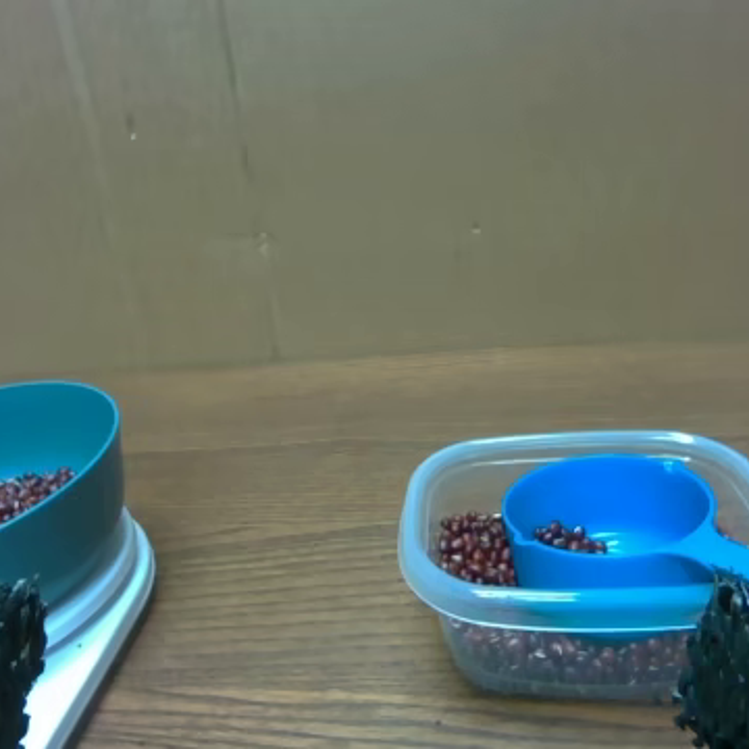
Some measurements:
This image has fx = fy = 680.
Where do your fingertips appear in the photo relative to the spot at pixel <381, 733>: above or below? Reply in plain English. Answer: The fingertips appear above the spot at pixel <381, 733> in the photo.
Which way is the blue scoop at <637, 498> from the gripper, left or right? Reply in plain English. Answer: Relative to the end effector, the blue scoop at <637, 498> falls on the right.
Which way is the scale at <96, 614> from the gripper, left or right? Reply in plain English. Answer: Relative to the end effector, the scale at <96, 614> falls on the left.
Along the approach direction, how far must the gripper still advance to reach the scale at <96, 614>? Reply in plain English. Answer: Projected onto the approach axis, the distance from the fingertips to the scale at <96, 614> comes to 18.0 centimeters.
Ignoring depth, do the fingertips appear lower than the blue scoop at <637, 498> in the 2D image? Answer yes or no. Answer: Yes.
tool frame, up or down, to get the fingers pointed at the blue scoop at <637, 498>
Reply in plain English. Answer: In the tool frame, the vertical direction toward the blue scoop at <637, 498> is down.
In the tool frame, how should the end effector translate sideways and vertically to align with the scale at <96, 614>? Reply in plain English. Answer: The in-plane displacement from the gripper axis to the scale at <96, 614> amounts to 13.9 centimeters left and 17.7 centimeters down.
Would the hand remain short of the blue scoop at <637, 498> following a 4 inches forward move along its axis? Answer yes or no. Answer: yes
